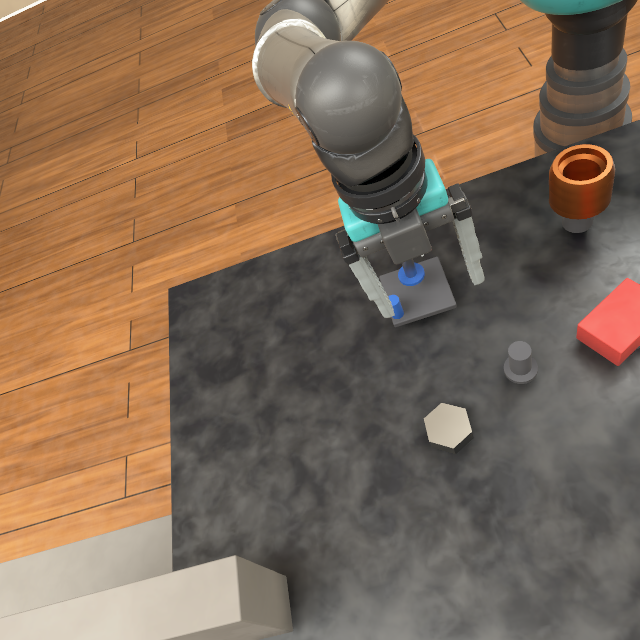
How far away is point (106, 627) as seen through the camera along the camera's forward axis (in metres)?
0.568

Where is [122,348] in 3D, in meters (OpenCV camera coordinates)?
(-0.690, 0.100, 1.983)

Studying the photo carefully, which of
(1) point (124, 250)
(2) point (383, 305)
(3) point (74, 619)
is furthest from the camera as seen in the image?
(1) point (124, 250)

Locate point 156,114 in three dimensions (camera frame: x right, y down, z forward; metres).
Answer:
(-0.780, -0.980, 2.706)

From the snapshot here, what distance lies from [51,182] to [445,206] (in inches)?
105.89

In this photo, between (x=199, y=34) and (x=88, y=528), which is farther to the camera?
(x=199, y=34)

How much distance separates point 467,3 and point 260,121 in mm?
1002

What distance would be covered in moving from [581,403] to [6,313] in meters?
2.254

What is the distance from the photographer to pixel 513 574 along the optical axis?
60.4 centimetres

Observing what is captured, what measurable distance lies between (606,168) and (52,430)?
1810 mm

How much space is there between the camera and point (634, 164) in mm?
824

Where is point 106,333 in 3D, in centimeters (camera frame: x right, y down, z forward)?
(-77.0, 4.9, 204.6)

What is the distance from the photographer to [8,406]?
2.011 m

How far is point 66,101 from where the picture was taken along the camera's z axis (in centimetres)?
306.0

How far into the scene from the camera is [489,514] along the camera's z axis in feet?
2.106

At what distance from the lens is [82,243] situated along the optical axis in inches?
93.15

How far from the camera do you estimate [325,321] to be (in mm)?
852

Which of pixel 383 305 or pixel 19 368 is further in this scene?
pixel 19 368

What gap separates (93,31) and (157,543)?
3362 millimetres

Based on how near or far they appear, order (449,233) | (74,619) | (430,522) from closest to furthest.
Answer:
(74,619) < (430,522) < (449,233)

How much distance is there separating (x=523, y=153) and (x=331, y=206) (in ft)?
2.177

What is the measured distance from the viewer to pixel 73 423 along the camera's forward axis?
1876 millimetres

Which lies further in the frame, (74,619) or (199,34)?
(199,34)
